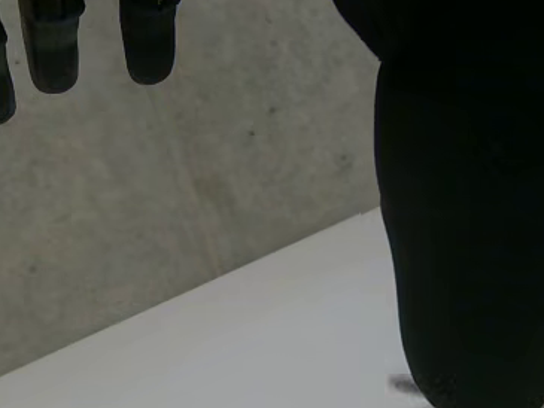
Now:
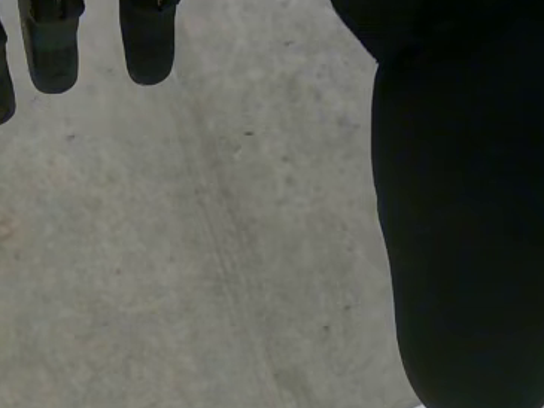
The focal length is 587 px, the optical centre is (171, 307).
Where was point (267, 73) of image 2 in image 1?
out of view
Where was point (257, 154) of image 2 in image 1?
out of view
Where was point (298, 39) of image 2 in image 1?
out of view
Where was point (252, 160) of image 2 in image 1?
out of view
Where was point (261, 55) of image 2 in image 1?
out of view
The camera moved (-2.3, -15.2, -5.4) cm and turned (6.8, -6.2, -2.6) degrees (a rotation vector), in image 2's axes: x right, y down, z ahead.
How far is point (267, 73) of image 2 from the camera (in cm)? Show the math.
Same point in image 1: out of view, so can't triangulate
Depth ≈ 73.3 cm
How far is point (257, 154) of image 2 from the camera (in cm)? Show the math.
Same point in image 1: out of view, so can't triangulate
Depth ≈ 74.0 cm
